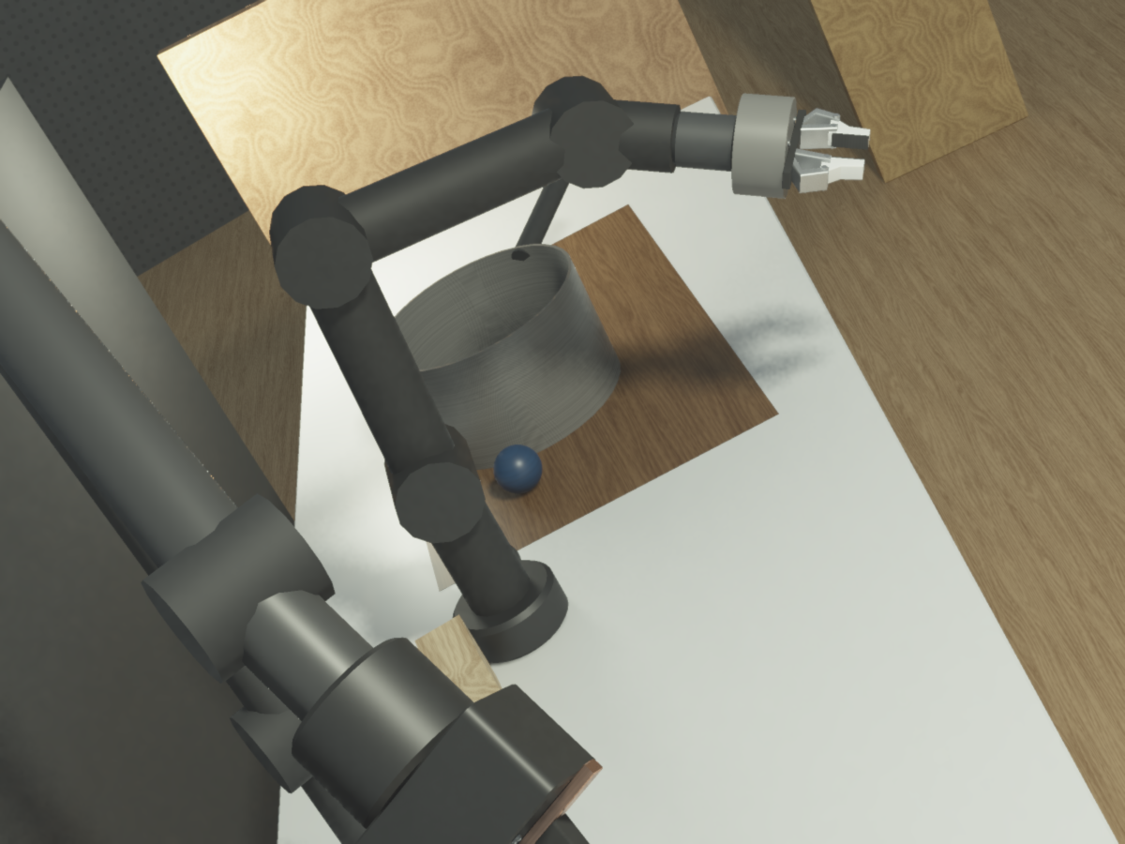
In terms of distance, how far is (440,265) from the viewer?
2.137 metres

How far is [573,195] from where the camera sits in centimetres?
213.3

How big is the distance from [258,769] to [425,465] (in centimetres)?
69.3

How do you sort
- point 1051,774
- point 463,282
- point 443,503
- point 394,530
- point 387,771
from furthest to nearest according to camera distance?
point 463,282 → point 394,530 → point 443,503 → point 1051,774 → point 387,771

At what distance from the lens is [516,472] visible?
1.598 metres

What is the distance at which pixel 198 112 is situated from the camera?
2146 mm

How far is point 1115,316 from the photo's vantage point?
104.11 inches

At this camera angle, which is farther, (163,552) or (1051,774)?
(1051,774)

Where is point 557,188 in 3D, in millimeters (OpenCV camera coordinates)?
(-5, -229, 1823)

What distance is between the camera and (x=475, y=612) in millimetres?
1430

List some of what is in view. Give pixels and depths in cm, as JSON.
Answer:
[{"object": "ball", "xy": [517, 469], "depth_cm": 159.8}]

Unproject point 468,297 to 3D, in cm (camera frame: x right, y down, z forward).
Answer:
(-9.1, -12.1, 180.6)

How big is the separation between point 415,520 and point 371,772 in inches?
22.80

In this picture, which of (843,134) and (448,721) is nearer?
(448,721)

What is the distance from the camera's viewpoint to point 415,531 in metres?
1.363

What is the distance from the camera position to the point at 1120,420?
8.008 ft

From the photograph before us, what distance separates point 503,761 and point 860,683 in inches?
19.92

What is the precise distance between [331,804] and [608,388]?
653 mm
